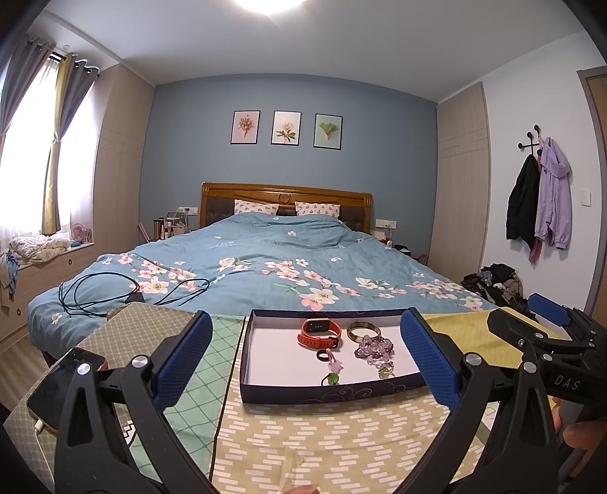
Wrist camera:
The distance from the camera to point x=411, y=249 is 263.5 centimeters.
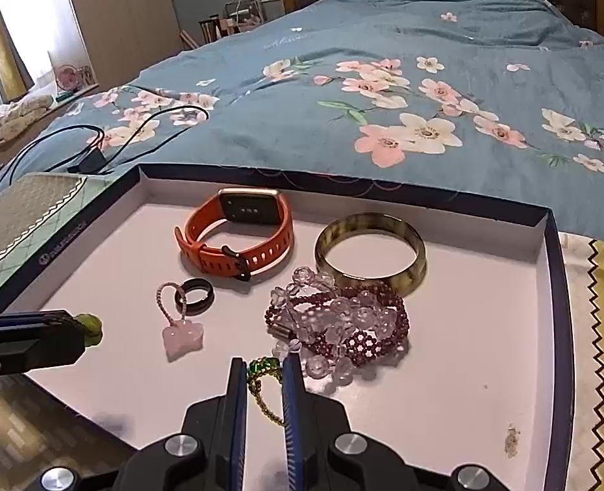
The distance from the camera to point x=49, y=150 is 74.9 centimeters.
